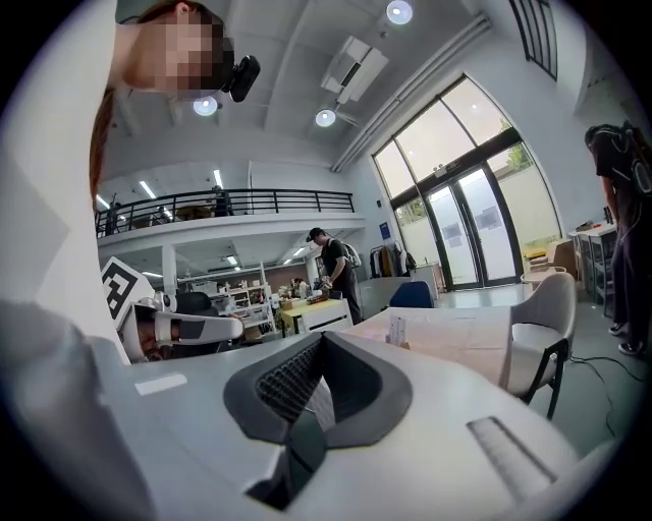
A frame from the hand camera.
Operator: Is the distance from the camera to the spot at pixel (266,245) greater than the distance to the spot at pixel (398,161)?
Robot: yes
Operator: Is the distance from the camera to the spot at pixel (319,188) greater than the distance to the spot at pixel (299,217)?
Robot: yes
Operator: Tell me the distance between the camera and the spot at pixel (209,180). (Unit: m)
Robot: 4.87 m
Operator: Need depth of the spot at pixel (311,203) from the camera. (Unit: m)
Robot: 4.44 m
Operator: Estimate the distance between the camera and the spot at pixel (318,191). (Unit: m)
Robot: 4.53 m
